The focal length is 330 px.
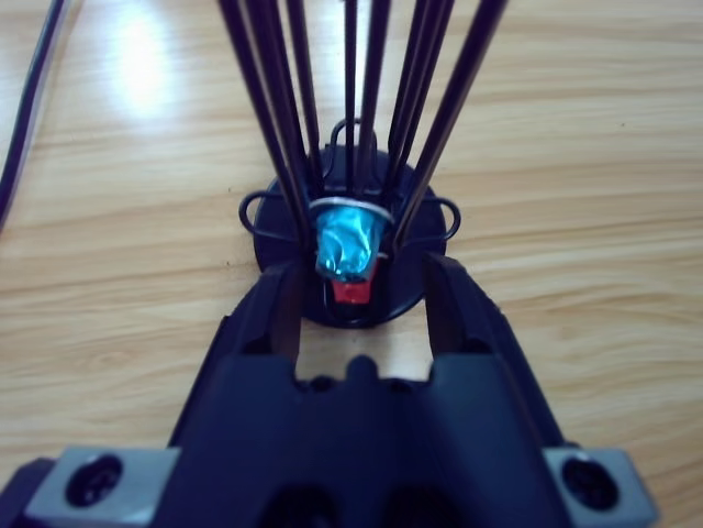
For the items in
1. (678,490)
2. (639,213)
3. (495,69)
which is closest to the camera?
(678,490)

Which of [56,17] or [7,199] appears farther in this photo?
[56,17]

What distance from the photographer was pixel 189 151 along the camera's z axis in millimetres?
203

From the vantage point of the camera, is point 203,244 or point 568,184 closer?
point 203,244

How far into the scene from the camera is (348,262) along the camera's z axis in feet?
0.397

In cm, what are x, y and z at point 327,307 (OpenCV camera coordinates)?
(-1.8, 1.5, 17.6)

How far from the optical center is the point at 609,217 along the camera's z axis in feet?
0.689

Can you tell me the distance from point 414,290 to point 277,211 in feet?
0.296

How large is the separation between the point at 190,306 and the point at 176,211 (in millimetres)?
58

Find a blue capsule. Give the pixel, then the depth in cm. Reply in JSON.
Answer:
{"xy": [349, 245], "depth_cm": 12.1}

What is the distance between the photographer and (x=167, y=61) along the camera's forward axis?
0.217m

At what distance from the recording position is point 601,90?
0.767ft

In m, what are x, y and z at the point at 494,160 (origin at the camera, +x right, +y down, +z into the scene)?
(0.088, -0.078, 0.215)

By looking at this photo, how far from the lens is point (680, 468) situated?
17.5 cm

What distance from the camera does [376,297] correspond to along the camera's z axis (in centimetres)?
17.9

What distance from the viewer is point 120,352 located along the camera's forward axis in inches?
6.79

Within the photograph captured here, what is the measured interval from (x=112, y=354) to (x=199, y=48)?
20.5 centimetres

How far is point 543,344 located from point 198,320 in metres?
0.195
